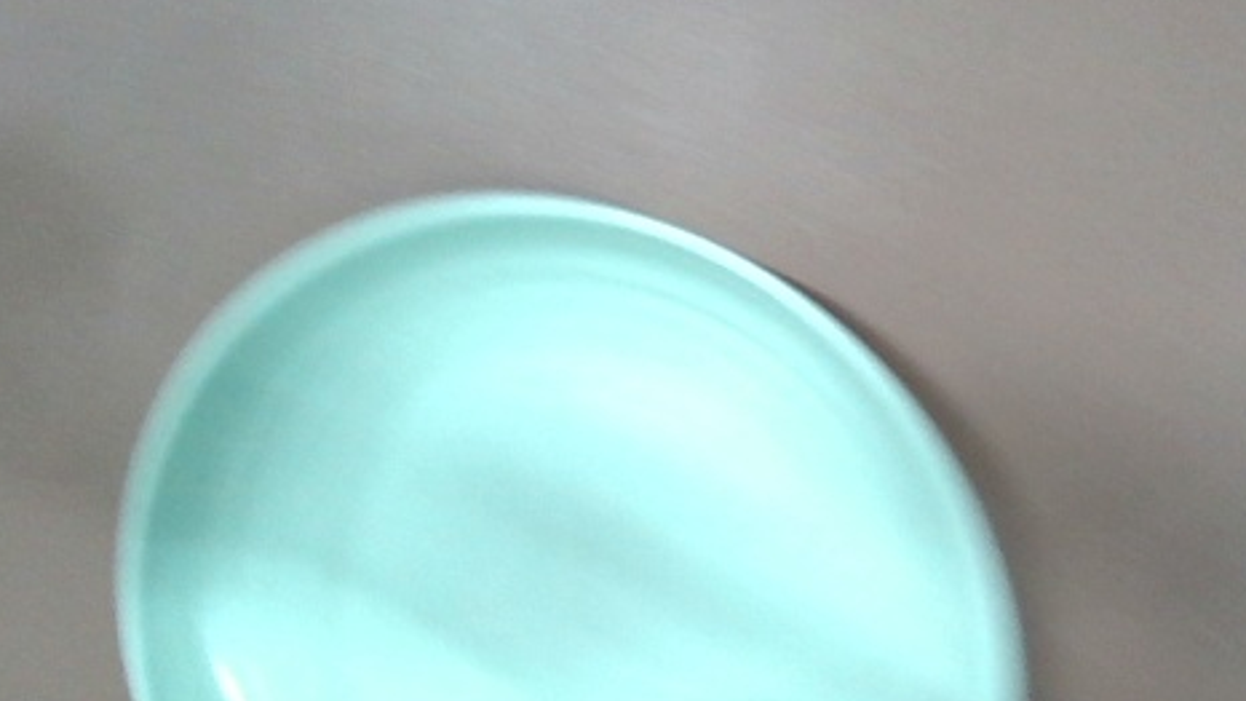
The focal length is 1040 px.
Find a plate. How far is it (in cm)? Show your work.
Location: (410, 549)
Edge pixels: (115, 592), (999, 552)
Size in the image = sqrt((999 - 115)^2 + (592 - 552)^2) = 885 px
Real size: about 20.0 cm
Depth = focal length * real size / size in the image = 1040 * 20.0 / 885 = 23.5 cm
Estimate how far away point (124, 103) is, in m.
0.240
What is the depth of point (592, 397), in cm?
22.6
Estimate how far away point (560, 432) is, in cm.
23.0
